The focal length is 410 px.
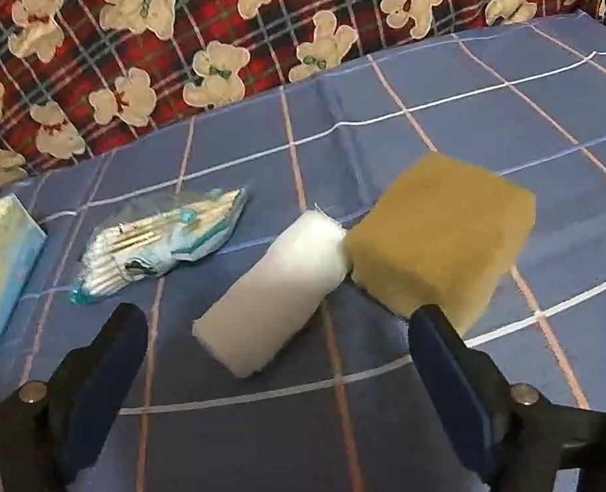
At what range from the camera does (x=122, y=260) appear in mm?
209

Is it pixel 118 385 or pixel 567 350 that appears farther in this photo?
pixel 567 350

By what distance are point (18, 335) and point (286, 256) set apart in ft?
0.66

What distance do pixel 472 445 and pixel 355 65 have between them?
1.134 feet

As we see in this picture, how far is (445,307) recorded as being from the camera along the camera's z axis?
138mm

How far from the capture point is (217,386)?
0.17 m

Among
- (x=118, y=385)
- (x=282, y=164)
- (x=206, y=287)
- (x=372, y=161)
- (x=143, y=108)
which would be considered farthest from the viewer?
(x=143, y=108)

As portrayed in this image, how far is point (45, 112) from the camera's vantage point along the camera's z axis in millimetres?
339

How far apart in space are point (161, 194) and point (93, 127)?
15.8 cm

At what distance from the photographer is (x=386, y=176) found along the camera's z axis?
238 millimetres

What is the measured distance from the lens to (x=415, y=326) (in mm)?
114

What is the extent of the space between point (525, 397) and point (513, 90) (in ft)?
0.86

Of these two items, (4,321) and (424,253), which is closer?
(424,253)

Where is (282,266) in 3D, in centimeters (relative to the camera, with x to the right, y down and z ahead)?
(-0.9, 0.9, 16.9)

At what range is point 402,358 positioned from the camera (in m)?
0.16

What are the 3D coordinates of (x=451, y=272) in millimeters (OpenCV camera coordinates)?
(51, 10, 134)

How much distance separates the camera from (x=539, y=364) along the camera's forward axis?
13.7cm
